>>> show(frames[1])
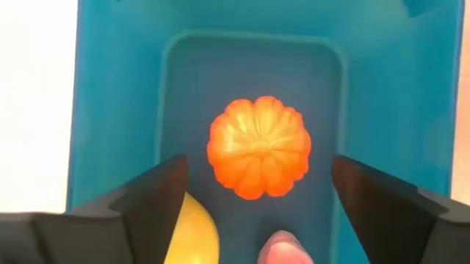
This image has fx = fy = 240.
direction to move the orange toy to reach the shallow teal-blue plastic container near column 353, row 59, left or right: right
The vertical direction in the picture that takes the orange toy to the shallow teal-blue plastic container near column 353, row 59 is up.
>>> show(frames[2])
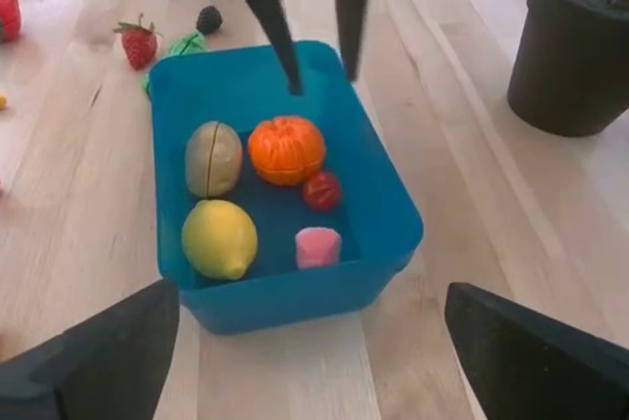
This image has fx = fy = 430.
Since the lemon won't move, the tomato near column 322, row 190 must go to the left in the image to meet it.
